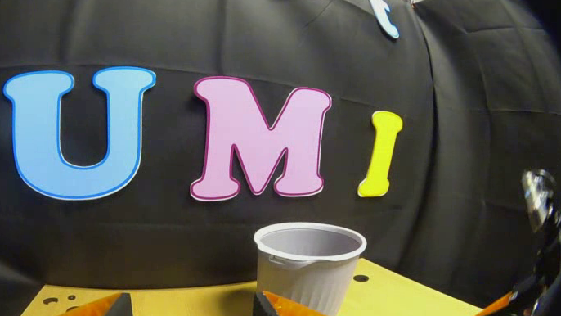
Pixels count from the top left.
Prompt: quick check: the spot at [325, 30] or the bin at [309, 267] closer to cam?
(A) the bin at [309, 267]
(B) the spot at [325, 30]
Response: (A)

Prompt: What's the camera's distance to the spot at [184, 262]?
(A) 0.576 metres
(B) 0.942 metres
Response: (A)

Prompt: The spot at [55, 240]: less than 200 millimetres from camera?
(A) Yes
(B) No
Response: (B)

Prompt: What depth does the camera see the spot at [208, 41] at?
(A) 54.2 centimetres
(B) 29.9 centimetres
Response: (A)

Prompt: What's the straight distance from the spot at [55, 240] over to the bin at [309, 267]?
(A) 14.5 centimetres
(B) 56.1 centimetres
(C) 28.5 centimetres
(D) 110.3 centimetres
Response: (B)

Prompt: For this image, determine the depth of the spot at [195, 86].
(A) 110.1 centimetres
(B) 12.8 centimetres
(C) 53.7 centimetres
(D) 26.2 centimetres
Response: (C)

